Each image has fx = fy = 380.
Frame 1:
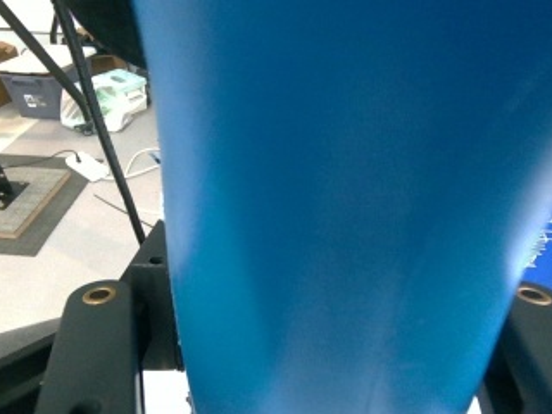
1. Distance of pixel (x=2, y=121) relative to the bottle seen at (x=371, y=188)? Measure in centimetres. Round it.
257 cm
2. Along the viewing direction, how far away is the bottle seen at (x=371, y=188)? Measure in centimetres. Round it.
4 cm
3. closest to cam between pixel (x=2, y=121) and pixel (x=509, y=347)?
Pixel (x=509, y=347)
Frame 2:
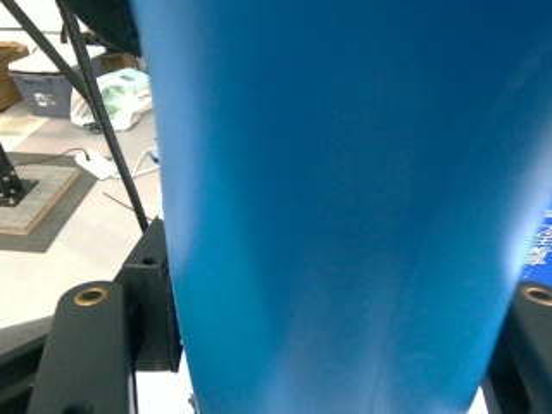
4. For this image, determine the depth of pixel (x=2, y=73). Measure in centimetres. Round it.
213 cm
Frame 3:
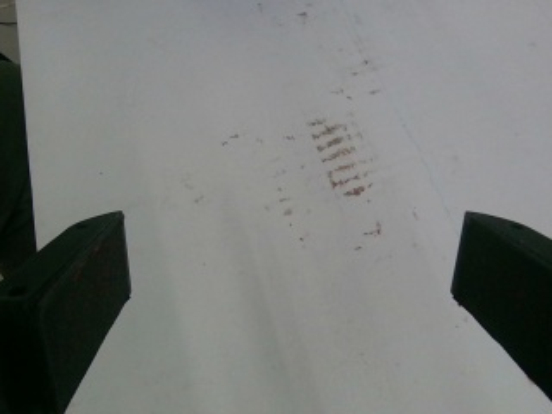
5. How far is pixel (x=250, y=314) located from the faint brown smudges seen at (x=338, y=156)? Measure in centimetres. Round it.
14 cm
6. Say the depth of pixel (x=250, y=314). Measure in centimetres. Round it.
26 cm
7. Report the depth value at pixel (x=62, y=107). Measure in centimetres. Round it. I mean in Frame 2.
208 cm
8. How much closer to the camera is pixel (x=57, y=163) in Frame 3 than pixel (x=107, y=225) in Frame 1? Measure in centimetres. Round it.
110 cm
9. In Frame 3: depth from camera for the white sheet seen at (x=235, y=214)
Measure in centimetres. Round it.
28 cm
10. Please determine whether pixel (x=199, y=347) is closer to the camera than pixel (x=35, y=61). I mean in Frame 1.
Yes
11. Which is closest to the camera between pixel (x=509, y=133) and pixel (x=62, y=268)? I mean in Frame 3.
Pixel (x=62, y=268)
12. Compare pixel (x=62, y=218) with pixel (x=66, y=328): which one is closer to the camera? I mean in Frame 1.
Pixel (x=66, y=328)
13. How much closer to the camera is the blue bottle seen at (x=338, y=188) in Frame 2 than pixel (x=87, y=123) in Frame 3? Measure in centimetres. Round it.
26 cm
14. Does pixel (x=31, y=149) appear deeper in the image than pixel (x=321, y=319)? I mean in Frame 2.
Yes
